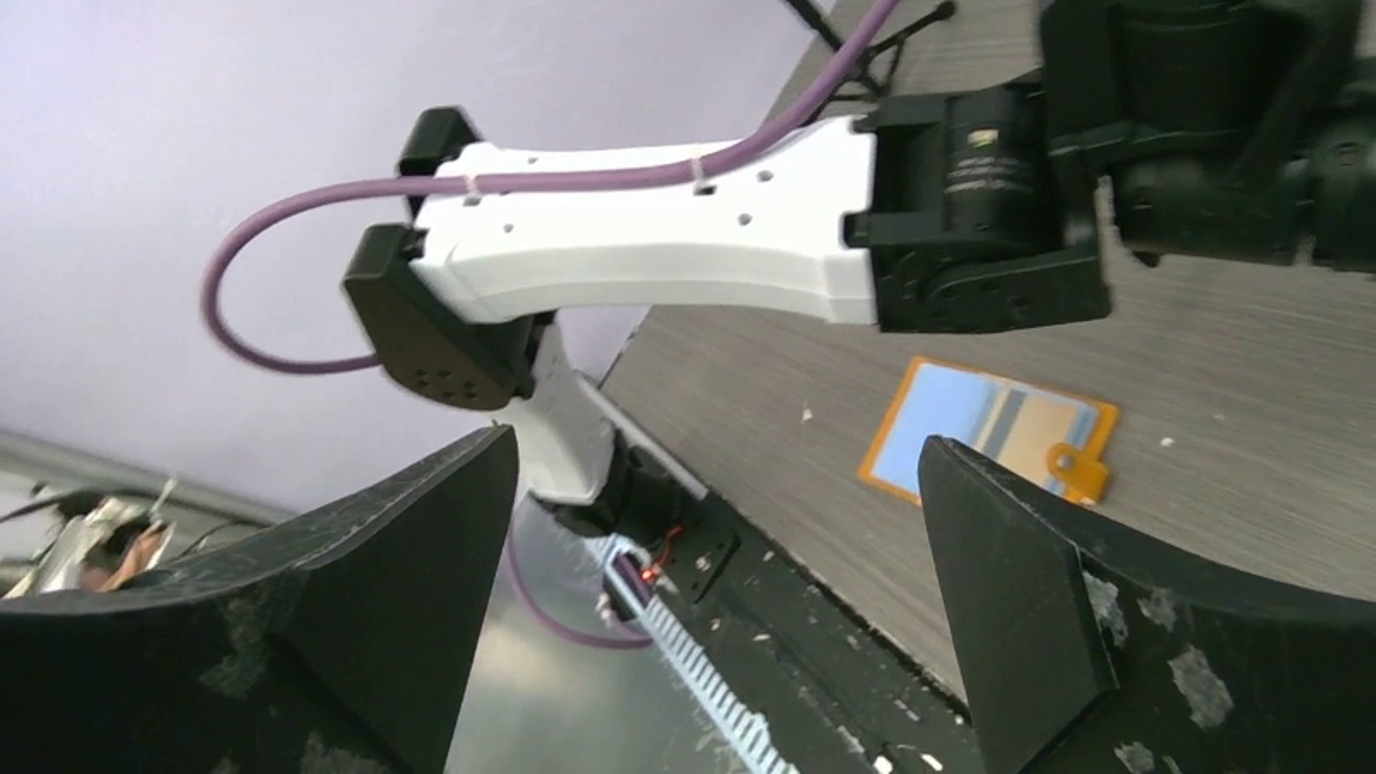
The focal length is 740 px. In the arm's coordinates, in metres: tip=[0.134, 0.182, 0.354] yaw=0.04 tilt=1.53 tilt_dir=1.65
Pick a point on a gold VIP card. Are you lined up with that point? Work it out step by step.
Gold VIP card: at (1036, 428)
Going straight down, the gripper lands at: (1213, 714)
Gap right in the picture: about -0.038 m
Gap up in the picture: about 0.172 m
Picture right, in the arm's axes = (cos(yaw), sin(yaw)) = (cos(0.04), sin(0.04)) = (0.999, 0.040)
Picture up, in the arm's axes = (-sin(yaw), cos(yaw)) = (-0.040, 0.999)
Move = gap right * picture right + gap up * picture up = -0.038 * (0.999, 0.040) + 0.172 * (-0.040, 0.999) = (-0.045, 0.170) m
New position = tip + move = (0.134, 0.182) + (-0.045, 0.170) = (0.089, 0.352) m
Length of the move = sqrt((-0.045)^2 + 0.170^2) = 0.176 m
Lined up (within 0.02 m)? 0.176 >= 0.02, so no
